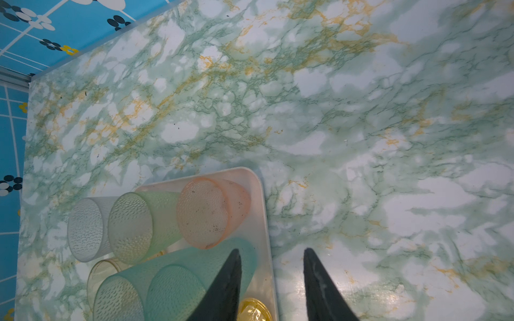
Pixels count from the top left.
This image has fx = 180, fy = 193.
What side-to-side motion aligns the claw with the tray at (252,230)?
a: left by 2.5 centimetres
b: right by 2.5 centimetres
a
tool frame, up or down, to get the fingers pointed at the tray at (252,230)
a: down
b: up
a
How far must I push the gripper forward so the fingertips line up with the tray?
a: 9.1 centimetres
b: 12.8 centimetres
b
